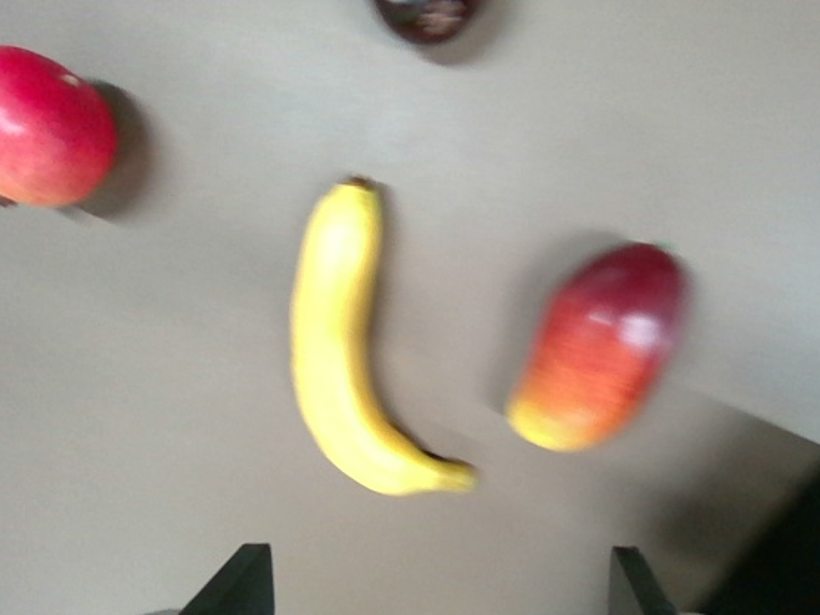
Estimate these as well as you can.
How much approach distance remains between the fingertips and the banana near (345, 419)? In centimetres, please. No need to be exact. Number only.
17
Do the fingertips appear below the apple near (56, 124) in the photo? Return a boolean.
true
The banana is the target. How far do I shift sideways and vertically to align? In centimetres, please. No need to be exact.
left: 7 and up: 1
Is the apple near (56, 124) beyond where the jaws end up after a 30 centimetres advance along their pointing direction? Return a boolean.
false
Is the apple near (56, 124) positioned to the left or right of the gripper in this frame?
left
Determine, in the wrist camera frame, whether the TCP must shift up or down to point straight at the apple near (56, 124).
up
